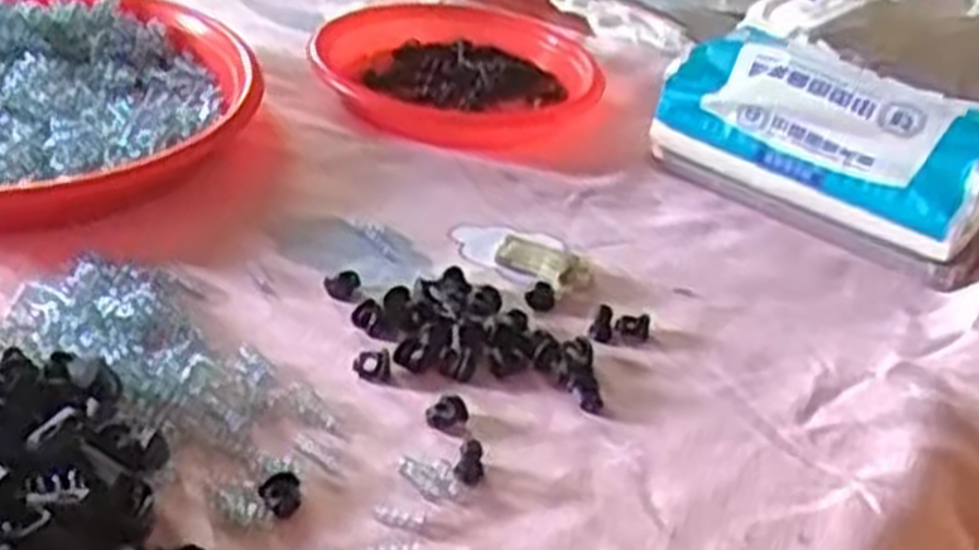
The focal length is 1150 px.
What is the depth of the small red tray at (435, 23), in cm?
69.4
